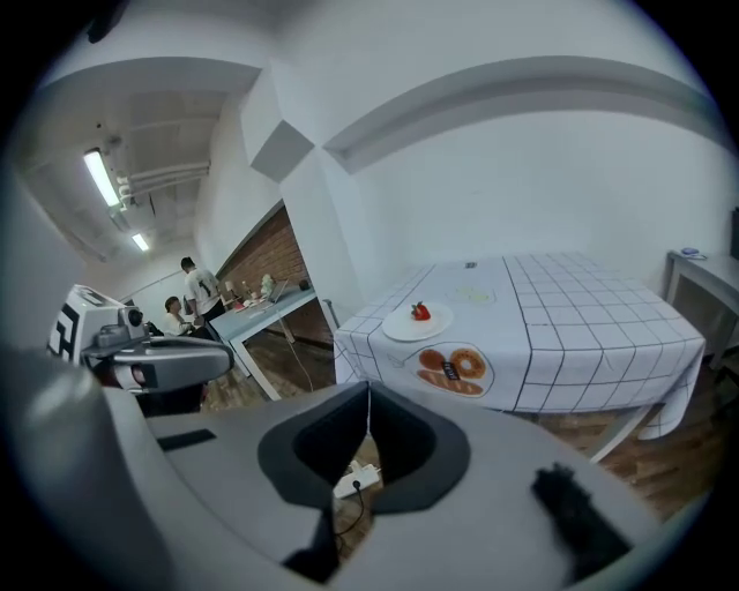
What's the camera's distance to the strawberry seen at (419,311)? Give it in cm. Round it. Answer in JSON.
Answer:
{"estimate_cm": 36}
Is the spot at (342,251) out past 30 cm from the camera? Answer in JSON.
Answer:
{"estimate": true}
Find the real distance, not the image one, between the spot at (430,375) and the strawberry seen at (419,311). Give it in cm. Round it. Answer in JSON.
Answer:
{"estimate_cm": 13}
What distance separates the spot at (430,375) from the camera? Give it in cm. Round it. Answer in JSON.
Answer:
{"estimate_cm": 31}
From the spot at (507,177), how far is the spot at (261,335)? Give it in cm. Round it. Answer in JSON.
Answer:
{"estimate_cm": 315}
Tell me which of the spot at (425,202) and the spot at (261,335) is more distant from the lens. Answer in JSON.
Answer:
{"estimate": "spot at (261,335)"}
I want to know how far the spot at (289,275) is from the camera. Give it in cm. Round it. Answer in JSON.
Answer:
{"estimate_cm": 143}
